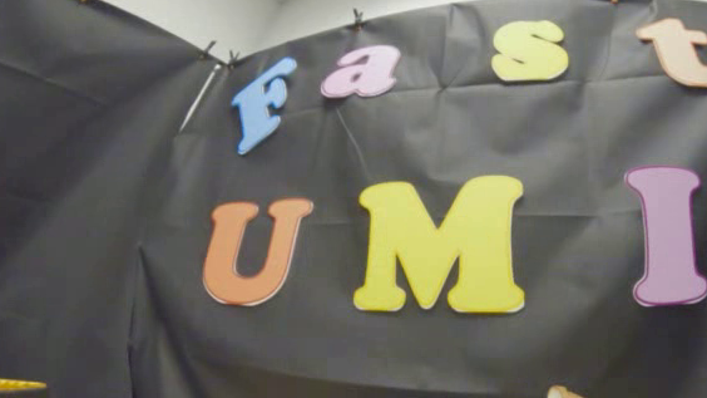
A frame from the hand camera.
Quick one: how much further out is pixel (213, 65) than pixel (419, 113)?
82.8 cm.
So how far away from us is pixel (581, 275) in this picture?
62.6 cm.
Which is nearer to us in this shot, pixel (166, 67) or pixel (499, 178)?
Pixel (499, 178).
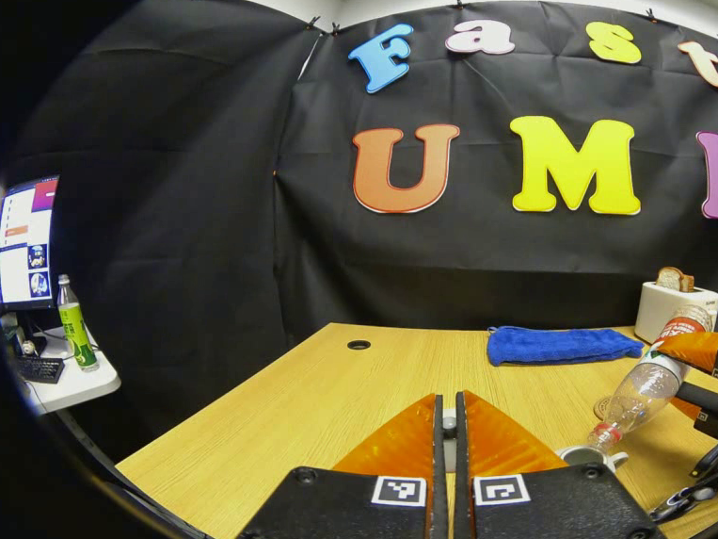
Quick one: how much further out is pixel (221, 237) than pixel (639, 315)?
30.4 cm.
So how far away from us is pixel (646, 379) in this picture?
15.0 cm.
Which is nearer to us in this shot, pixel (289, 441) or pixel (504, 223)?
Pixel (289, 441).
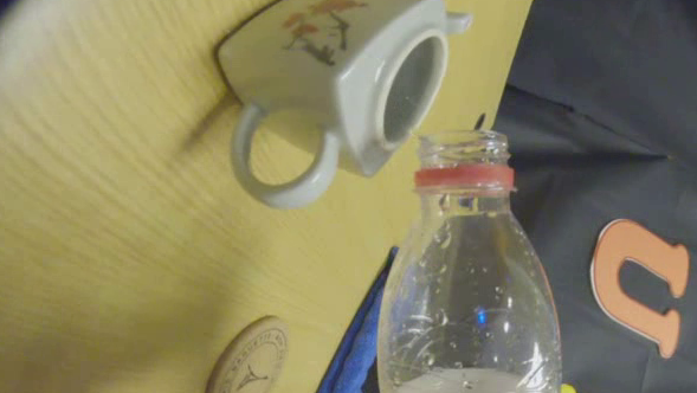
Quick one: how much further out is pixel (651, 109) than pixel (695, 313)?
15.0 cm.
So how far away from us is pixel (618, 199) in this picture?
77.2 cm.
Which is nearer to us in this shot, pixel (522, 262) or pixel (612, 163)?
Pixel (522, 262).
